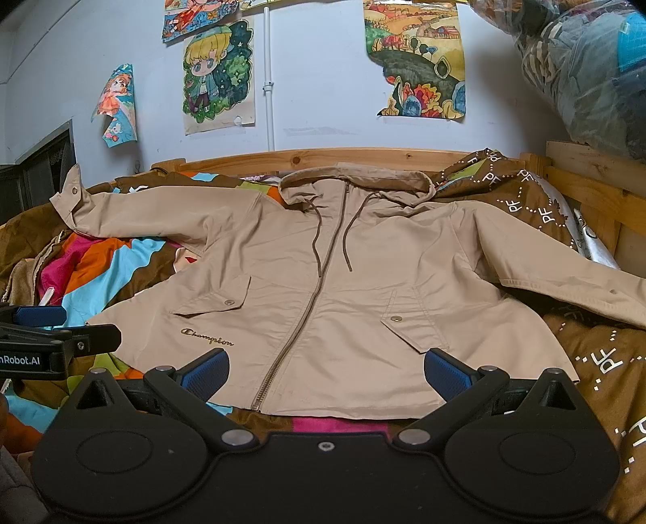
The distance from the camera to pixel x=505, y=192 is 19.6 inches.
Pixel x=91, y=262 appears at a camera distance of 15.8 inches.
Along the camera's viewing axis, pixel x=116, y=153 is 35.6 inches out.
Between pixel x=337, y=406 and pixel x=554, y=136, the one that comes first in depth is pixel x=337, y=406.
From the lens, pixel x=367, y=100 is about 27.3 inches away.
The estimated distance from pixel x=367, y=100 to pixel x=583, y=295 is 27.3 inches.
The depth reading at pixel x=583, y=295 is 9.5 inches.
